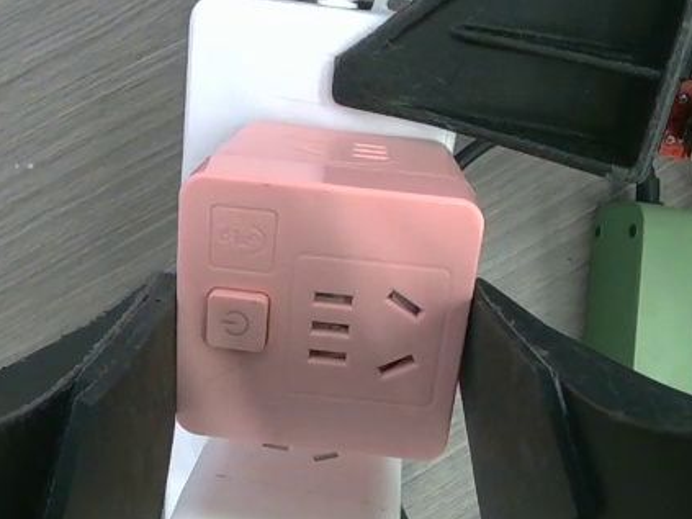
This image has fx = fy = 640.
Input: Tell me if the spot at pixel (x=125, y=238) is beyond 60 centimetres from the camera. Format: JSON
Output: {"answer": false}
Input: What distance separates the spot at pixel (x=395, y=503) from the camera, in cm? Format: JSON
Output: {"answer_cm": 16.2}
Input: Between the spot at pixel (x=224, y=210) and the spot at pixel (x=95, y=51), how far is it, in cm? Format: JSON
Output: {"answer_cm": 22.3}
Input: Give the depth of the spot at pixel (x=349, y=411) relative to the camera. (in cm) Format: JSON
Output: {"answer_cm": 13.2}
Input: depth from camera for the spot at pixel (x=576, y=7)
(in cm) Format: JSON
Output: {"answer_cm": 13.6}
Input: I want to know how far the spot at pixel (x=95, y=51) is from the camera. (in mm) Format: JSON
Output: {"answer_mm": 297}
